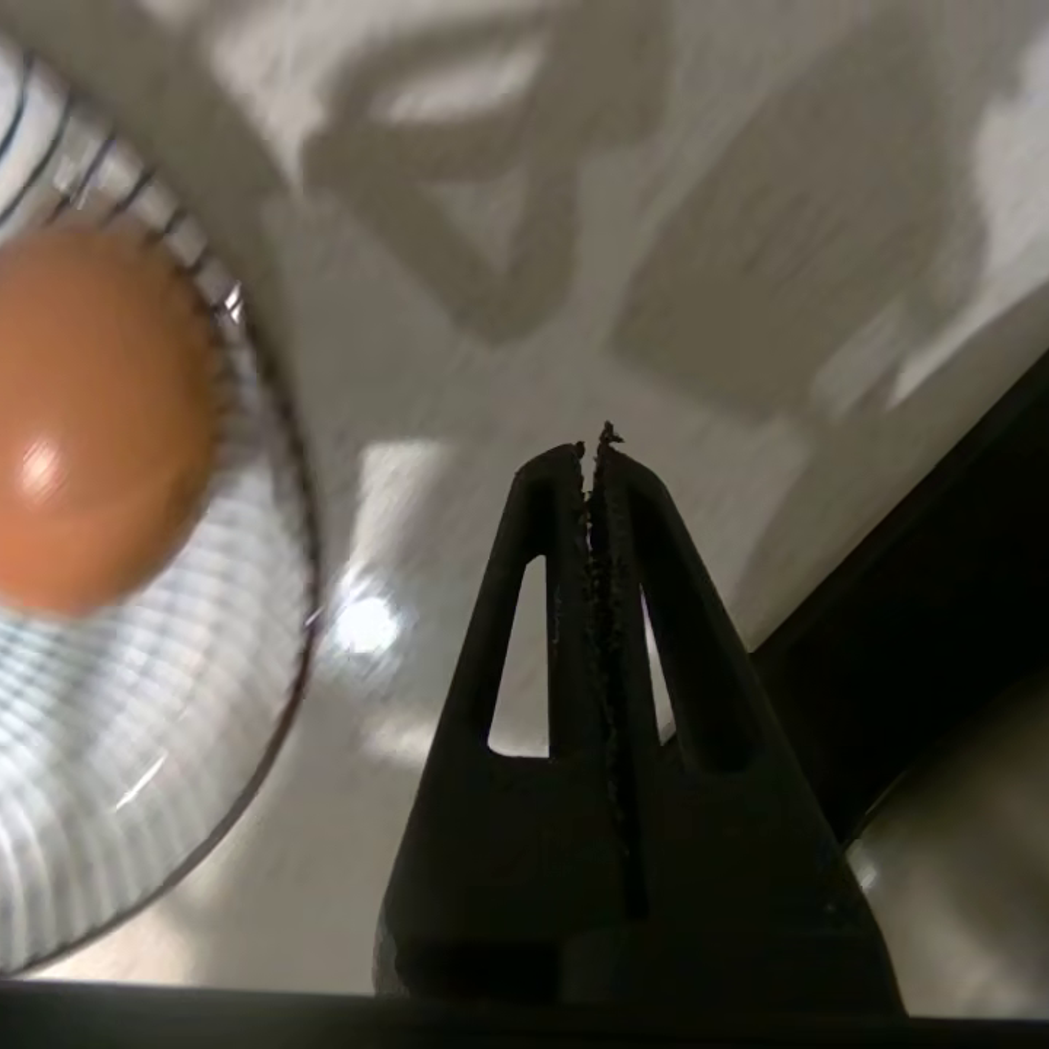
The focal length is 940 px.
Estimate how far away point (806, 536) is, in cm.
20.9
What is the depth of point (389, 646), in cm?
19.3
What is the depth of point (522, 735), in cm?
21.1
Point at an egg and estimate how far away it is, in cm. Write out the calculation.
Position in the image: (64, 402)
Opposite edges: (42, 611), (85, 225)
Apparent size = √((85 − 42)² + (611 − 225)²) = 388 px
Actual size ≈ 5.8 cm
Depth = focal length × actual size / apparent size = 940 × 5.8 / 388 = 14.1 cm
